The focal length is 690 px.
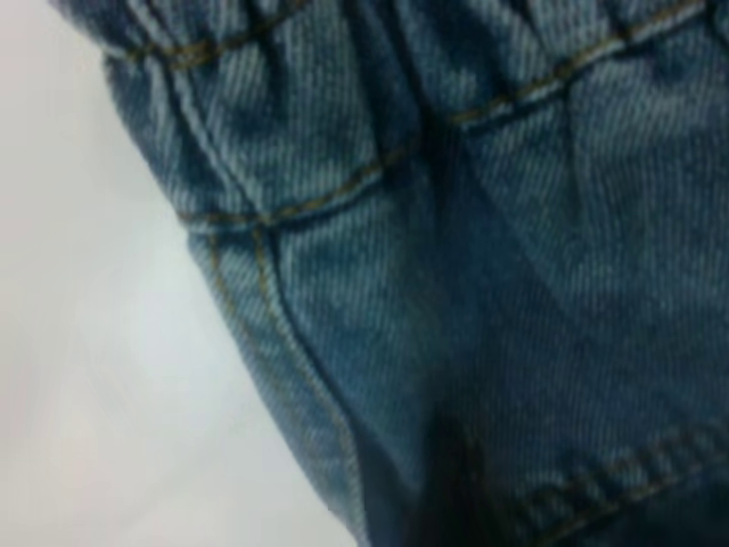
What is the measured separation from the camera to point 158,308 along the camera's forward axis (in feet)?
0.593

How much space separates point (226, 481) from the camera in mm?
200

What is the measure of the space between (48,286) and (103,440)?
0.169 feet

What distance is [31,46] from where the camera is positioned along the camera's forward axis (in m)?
0.161

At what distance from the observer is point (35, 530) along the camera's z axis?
0.804 ft

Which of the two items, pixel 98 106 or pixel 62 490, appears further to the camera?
pixel 62 490

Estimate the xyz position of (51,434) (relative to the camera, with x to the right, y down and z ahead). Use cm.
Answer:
(-9.6, 4.8, 21.9)

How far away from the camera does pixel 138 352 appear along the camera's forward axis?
191 millimetres

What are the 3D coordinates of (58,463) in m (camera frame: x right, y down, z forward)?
(-0.096, 0.059, 0.224)

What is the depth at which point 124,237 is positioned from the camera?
175 millimetres

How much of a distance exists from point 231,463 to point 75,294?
0.063m

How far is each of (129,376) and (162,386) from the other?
0.011 metres

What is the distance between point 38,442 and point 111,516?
3.3 cm

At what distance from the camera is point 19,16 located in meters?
0.159

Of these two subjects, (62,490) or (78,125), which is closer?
(78,125)

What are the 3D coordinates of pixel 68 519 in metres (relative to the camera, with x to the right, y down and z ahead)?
(-0.097, 0.080, 0.235)

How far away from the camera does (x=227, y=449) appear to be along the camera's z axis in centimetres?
19.4

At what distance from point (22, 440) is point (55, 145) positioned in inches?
4.24

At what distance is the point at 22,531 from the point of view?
0.815ft

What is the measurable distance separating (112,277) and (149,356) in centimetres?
2.4
